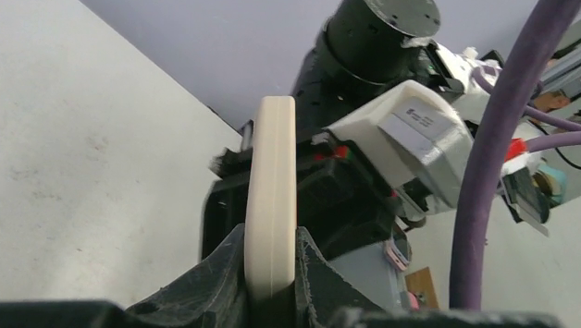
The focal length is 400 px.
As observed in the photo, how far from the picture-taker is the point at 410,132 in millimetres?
185

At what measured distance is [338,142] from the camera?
20.9cm

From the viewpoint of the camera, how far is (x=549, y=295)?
204.9 cm

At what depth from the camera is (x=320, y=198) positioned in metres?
0.208

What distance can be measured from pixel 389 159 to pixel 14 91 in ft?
1.554

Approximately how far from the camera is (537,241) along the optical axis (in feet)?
7.496

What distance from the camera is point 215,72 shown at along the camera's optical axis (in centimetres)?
79.0

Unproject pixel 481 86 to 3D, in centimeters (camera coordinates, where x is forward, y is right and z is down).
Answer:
(39.1, 18.5, -7.5)

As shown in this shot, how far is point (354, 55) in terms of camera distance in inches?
9.50

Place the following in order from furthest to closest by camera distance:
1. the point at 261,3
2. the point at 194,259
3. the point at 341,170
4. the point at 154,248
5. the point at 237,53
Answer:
the point at 237,53 > the point at 261,3 > the point at 194,259 > the point at 154,248 > the point at 341,170

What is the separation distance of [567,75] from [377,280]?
1.880ft

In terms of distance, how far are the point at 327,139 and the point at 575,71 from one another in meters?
0.734

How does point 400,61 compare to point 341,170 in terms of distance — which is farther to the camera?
point 400,61

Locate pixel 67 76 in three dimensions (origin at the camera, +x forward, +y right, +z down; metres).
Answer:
(0.554, -0.308, -0.121)

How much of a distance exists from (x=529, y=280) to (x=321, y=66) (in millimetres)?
2396

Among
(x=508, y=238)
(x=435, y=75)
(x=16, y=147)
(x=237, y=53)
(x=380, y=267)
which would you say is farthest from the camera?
(x=508, y=238)

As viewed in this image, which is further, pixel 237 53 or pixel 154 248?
pixel 237 53

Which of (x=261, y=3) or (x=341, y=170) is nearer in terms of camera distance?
(x=341, y=170)

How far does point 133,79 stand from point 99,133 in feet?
0.495

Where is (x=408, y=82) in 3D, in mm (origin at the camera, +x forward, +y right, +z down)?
(199, 58, -40)

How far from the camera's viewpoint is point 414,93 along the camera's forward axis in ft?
0.640

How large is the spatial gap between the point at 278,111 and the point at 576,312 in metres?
2.399

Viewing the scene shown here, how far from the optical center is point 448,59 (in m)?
0.362
